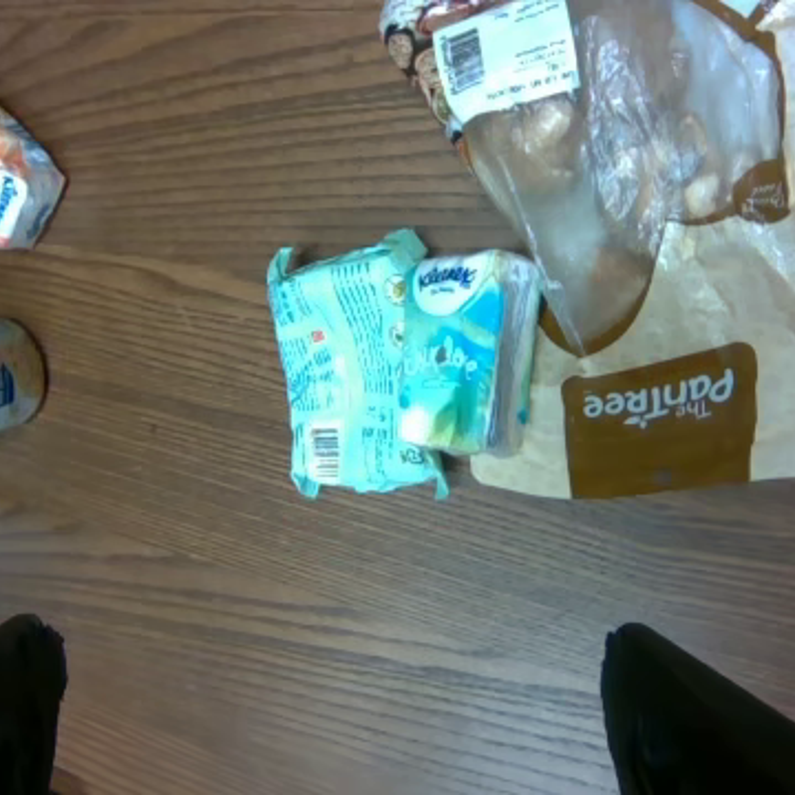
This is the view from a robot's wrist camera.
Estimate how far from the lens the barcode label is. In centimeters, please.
That's 25.8 centimeters.

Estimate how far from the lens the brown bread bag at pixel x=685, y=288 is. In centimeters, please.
That's 25.9 centimeters.

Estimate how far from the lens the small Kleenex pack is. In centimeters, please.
That's 26.3 centimeters.

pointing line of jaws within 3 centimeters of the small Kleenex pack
No.

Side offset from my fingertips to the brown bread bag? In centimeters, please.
For the brown bread bag: 12.2 centimeters to the right.

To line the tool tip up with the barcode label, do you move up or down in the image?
Shift up.

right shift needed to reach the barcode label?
Yes.

